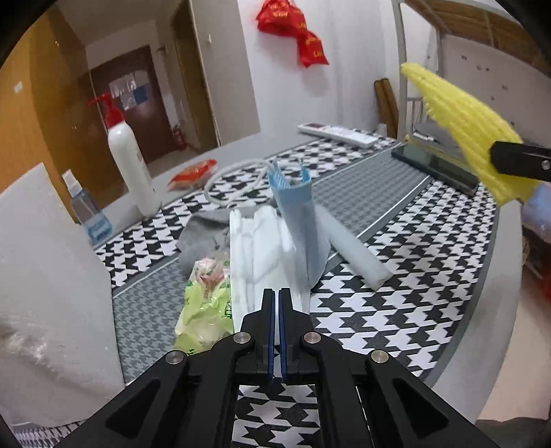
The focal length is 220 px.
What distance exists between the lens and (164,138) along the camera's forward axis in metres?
3.174

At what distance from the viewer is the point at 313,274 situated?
15.0 cm

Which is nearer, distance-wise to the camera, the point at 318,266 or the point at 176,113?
the point at 318,266

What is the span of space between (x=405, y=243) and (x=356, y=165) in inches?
6.79

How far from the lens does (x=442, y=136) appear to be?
1077mm

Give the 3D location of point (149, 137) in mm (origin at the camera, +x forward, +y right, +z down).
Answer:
(2993, -2103, -1480)

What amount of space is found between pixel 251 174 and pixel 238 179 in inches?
0.93

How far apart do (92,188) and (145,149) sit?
2.106 meters

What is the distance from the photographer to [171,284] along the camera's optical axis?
18.8 cm

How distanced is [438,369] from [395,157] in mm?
334

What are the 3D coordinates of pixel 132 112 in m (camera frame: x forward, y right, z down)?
(2.596, -2.290, -1.853)

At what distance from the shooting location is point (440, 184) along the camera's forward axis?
25.8cm

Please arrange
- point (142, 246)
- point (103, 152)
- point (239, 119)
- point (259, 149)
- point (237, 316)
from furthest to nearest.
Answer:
point (103, 152) > point (239, 119) > point (259, 149) > point (142, 246) > point (237, 316)

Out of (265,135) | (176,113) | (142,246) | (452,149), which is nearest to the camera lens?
(142,246)

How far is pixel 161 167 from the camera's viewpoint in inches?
110.51

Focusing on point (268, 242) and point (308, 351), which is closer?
point (308, 351)

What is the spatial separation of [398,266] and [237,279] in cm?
13.6

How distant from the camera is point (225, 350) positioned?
0.213ft

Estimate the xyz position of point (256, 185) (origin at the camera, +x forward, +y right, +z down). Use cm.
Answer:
(30.5, -2.7, -5.4)

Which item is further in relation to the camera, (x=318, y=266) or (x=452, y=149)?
(x=452, y=149)

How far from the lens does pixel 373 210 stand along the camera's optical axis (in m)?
0.229

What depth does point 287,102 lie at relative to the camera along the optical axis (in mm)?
1317

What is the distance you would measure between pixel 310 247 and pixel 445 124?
12.1 centimetres
